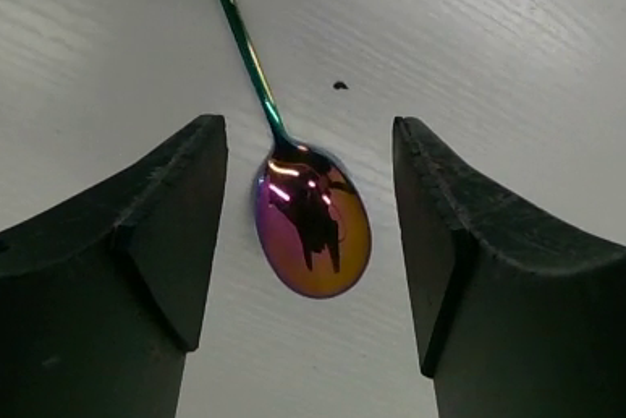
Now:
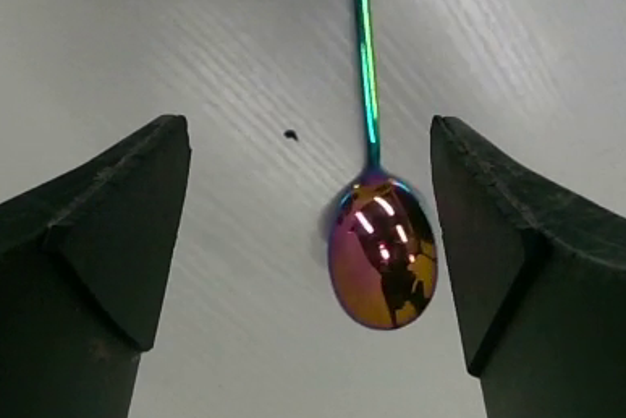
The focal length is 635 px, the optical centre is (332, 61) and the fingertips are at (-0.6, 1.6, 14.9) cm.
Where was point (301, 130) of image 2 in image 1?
[349, 80]
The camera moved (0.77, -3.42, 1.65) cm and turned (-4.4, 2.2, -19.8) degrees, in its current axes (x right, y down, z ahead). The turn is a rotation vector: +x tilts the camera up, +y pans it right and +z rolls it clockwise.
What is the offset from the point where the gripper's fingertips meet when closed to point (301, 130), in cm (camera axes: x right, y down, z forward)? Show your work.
Match in image 1: (349, 80)
Lens distortion: small
Corrected for the turn = (349, 80) rotated by (4.4, -2.2, 19.8) degrees = (326, 33)
Shift in y = 33 - 130 = -97 px
Pixels from centre = 33 - 61 = -28 px
Depth = (focal length * move down - pixels from centre * move ahead) / shift = (635 * (-3.42) - (-28) * 1.65) / (-97) = (-2171.7 - (-46.2)) / (-97) = -2125.5 / (-97) = 21.9 cm
Right of the camera = (x - centre x) * depth / focal length = (301 - 332) * 21.9 / 635 = -1.1 cm
Down from the camera = (y - centre y) * depth / focal length = (130 - 61) * 21.9 / 635 = 2.4 cm
From the fingertips = (right, down, depth) - fingertips = (-1.1, 2.4, 21.9) - (-0.6, 1.6, 14.9) = (-0.5, 0.8, 7.0) cm
Between the fingers? no
